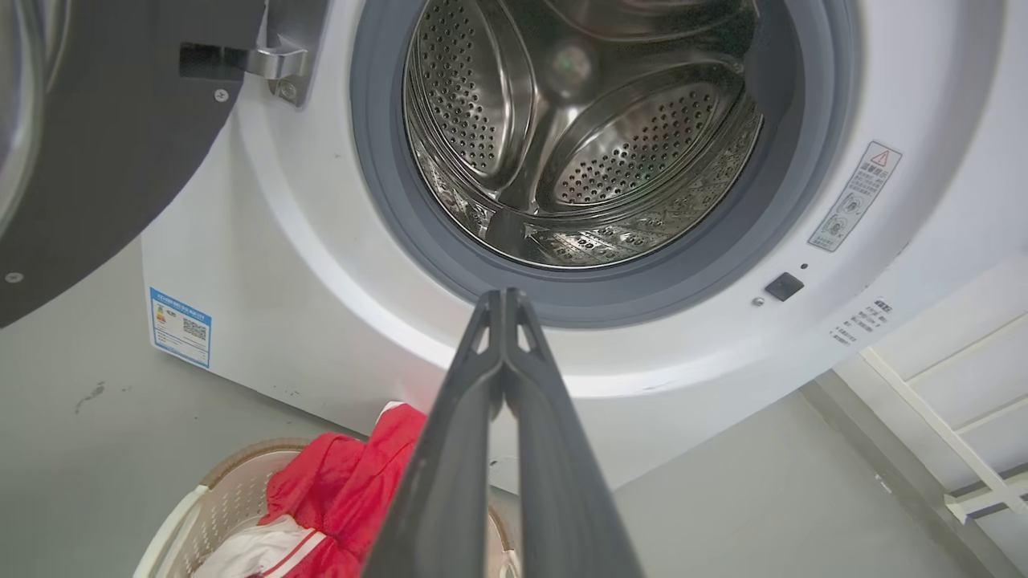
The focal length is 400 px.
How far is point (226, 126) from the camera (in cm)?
28.9
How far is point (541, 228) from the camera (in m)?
0.732
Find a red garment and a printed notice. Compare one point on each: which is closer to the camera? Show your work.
Red garment: at (333, 488), depth ≈ 38.9 cm
Printed notice: at (879, 161), depth ≈ 26.3 cm
Compare the depths: 26.3 < 38.9
Closer: printed notice
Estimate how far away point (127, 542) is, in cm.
36.3
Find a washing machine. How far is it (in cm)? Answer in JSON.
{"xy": [551, 115], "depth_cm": 64.0}
